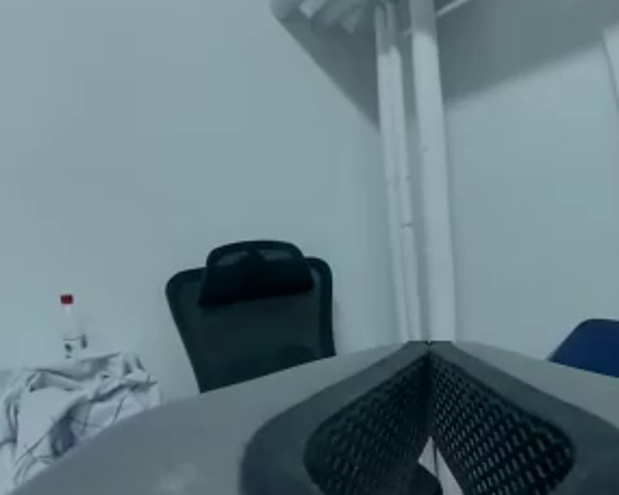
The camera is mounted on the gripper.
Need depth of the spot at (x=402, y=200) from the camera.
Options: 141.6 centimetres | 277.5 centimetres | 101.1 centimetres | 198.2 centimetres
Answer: 101.1 centimetres
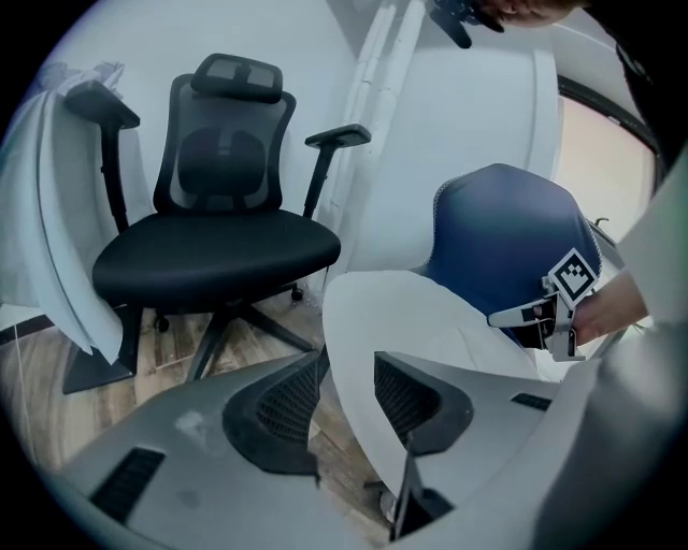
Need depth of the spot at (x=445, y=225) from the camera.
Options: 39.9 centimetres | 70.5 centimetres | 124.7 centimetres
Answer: 39.9 centimetres
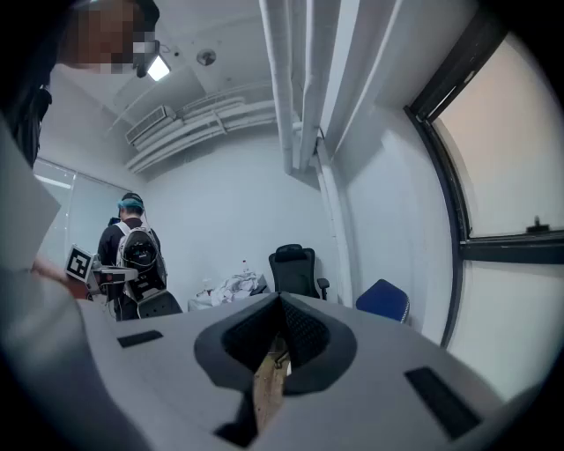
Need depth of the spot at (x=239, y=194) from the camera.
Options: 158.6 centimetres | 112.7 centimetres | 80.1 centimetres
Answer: 158.6 centimetres
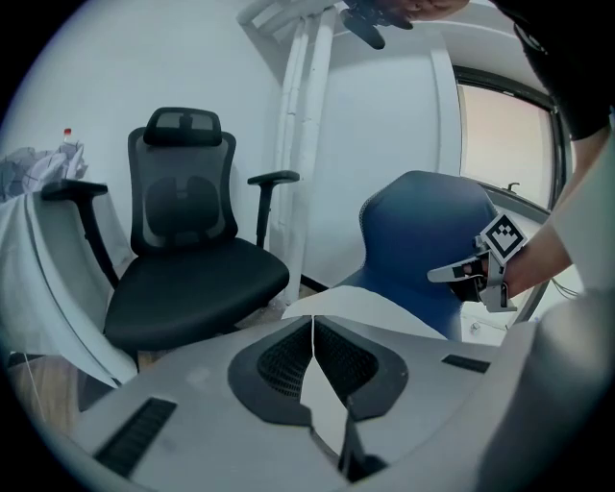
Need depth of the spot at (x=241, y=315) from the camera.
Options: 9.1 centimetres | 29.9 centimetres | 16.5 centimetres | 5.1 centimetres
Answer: 29.9 centimetres
